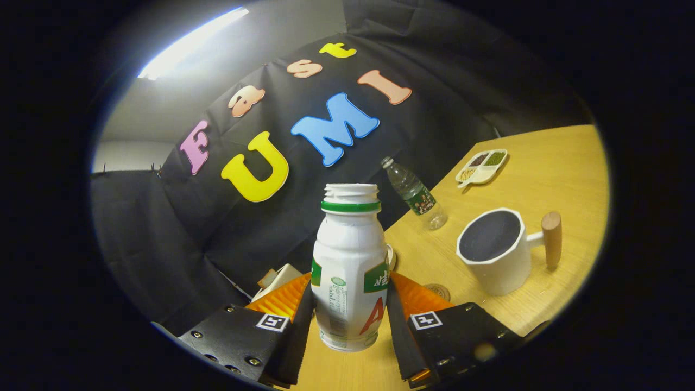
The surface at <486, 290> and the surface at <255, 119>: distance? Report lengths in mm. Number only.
1007
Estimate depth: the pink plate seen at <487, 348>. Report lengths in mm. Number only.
can't see any pink plate
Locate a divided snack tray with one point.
<482, 165>
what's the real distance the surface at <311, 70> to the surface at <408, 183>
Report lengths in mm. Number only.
874
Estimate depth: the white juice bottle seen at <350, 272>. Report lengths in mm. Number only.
94
